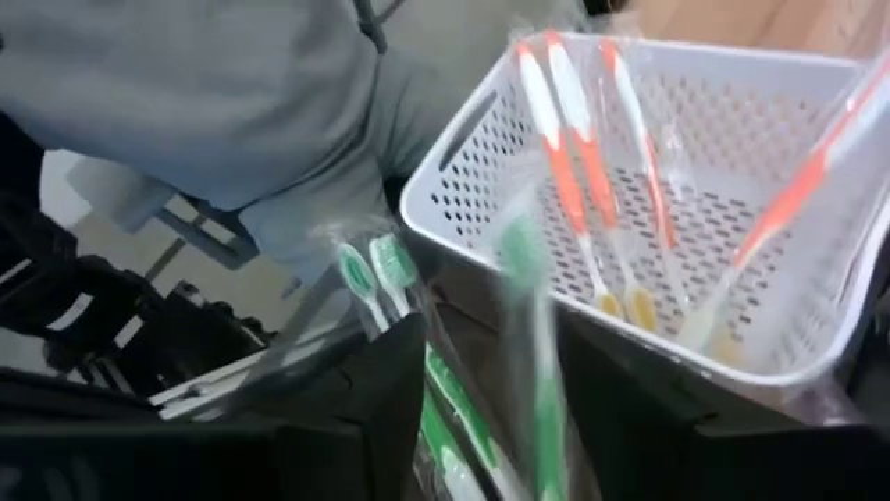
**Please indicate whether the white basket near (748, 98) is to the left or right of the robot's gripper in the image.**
right

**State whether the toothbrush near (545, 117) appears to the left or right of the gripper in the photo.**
right

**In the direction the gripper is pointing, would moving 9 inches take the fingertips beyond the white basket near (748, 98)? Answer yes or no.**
yes

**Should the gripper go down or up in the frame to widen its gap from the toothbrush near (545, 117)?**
down

